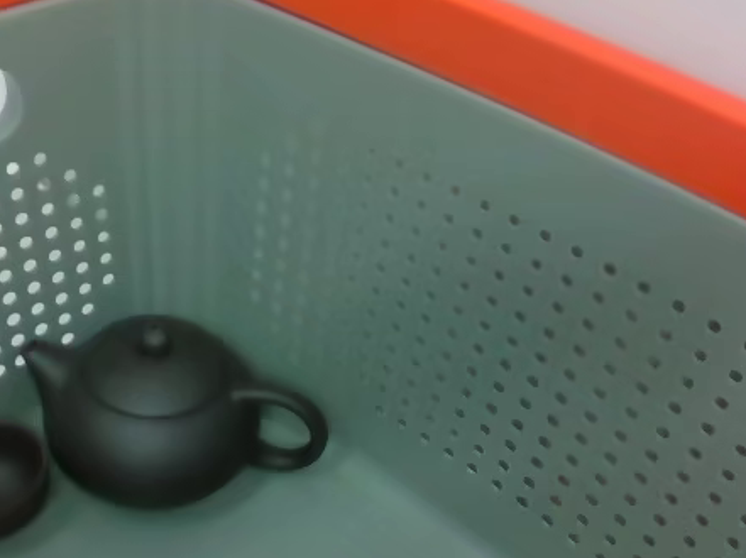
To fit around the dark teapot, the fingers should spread 0.087 metres.
